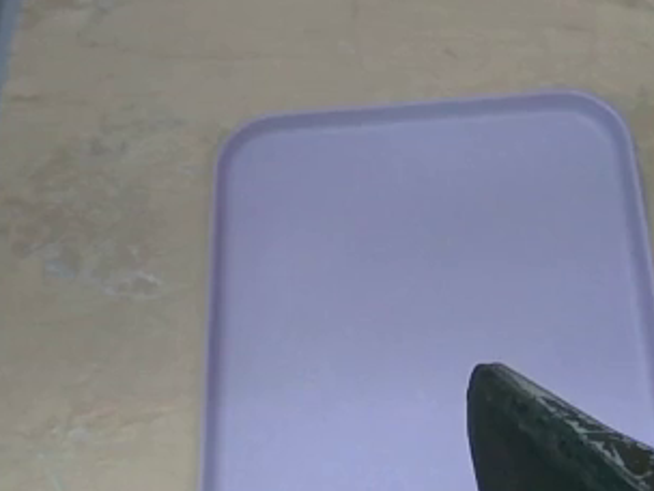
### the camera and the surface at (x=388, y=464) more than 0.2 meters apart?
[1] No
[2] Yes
[2]

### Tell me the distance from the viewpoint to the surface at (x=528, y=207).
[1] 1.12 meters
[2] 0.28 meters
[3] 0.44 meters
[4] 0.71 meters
[3]

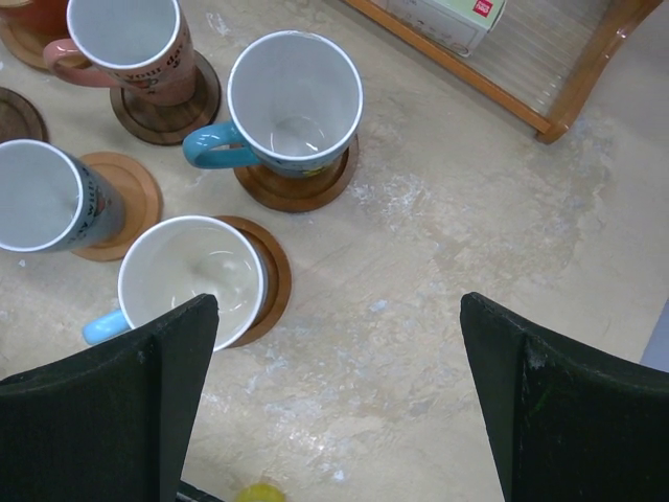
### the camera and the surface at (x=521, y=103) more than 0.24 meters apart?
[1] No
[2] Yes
[2]

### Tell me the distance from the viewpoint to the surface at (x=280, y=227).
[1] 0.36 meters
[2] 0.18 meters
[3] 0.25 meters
[1]

